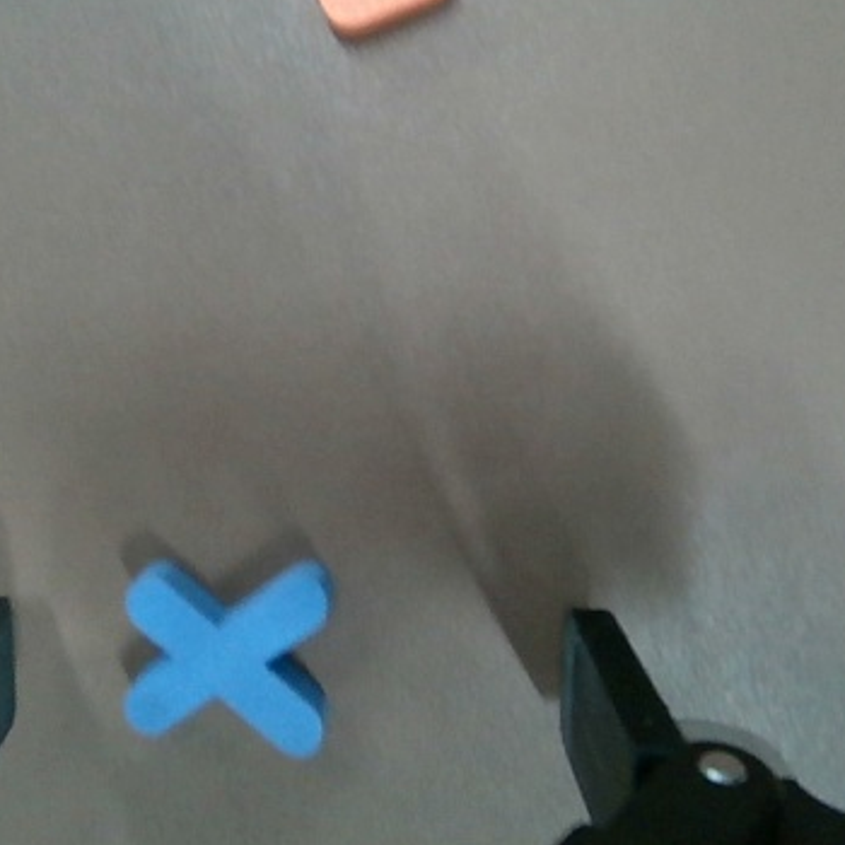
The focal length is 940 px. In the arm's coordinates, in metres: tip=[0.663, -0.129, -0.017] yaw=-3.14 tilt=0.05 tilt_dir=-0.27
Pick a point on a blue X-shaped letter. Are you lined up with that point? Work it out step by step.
Blue X-shaped letter: at (230, 655)
Where the gripper would land: (289, 651)
Offset right in the image: about -0.007 m
Offset up in the image: about 0.009 m
Image right, in the arm's axes = (cos(yaw), sin(yaw)) = (cos(-3.14), sin(-3.14)) = (-1.000, -0.002)
Image up, in the arm's axes = (-sin(yaw), cos(yaw)) = (0.002, -1.000)
Move = offset right * image right + offset up * image up = -0.007 * (-1.000, -0.002) + 0.009 * (0.002, -1.000) = (0.007, -0.009) m
New position = tip + move = (0.663, -0.129) + (0.007, -0.009) = (0.670, -0.138) m
Distance to move = sqrt(0.007^2 + (-0.009)^2) = 0.011 m
Lined up (within 0.02 m)? 0.011 < 0.02, so yes
